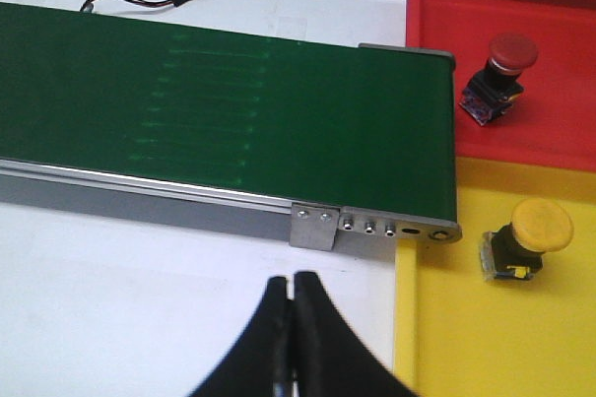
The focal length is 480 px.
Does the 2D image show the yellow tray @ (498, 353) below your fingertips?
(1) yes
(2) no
(1)
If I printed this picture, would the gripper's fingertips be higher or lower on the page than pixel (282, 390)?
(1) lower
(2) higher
(2)
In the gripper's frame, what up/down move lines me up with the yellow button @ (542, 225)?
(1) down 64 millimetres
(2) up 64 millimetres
(1)
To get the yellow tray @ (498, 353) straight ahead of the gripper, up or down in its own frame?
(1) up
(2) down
(2)
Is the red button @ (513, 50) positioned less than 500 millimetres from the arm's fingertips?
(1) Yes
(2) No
(1)
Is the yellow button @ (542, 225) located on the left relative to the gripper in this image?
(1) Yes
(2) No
(2)
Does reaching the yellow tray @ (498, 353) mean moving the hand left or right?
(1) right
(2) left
(1)
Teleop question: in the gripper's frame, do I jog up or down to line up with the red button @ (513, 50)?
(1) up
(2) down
(1)
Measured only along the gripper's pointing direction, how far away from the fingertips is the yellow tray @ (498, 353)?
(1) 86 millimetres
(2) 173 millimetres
(2)
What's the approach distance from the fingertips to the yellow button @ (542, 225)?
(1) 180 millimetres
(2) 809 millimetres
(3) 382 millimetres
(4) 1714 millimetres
(1)
